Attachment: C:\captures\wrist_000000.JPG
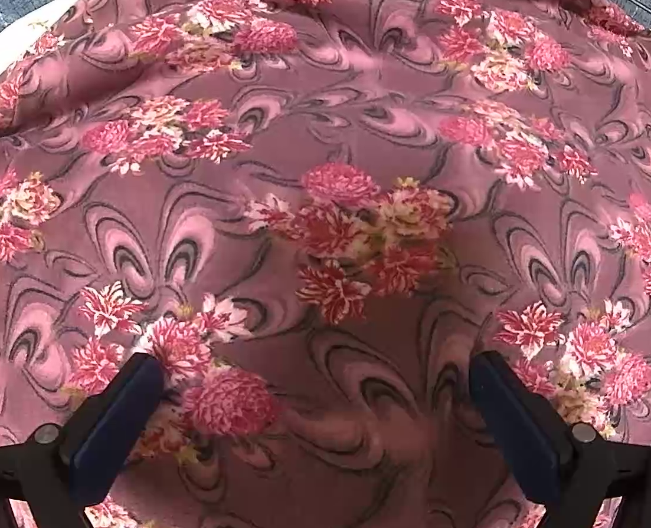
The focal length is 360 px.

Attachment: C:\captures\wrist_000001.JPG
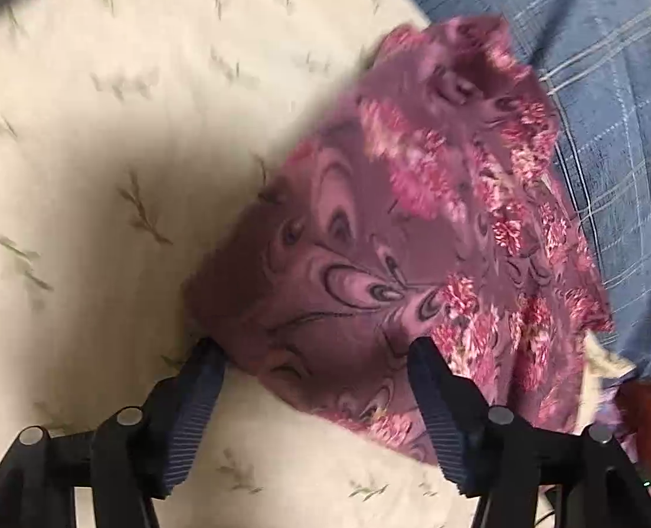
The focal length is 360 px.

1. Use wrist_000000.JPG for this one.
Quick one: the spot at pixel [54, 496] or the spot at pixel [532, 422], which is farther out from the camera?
The spot at pixel [532, 422]
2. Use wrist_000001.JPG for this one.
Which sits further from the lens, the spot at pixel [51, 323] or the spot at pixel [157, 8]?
The spot at pixel [157, 8]
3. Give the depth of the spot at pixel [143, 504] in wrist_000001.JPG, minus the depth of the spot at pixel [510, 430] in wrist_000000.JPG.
-2.8 centimetres
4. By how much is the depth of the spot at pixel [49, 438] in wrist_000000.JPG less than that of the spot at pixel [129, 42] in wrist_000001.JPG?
5.2 centimetres
